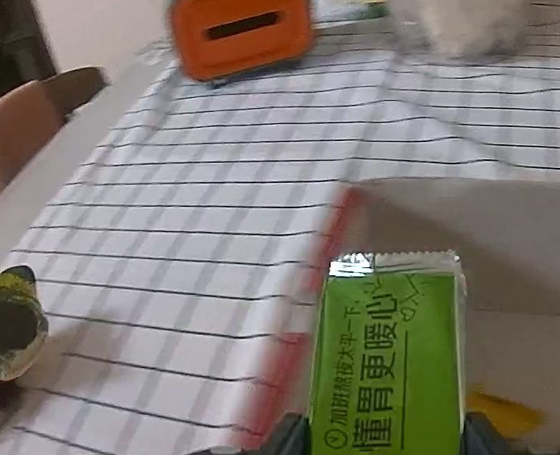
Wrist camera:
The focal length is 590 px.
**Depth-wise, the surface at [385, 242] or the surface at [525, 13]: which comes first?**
The surface at [385, 242]

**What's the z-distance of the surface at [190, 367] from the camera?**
Approximately 0.425 m

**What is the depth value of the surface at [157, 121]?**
Approximately 0.765 m

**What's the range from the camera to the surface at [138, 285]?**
Approximately 0.513 m

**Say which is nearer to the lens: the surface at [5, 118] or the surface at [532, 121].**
The surface at [532, 121]

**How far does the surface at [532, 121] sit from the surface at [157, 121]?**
Approximately 0.469 m

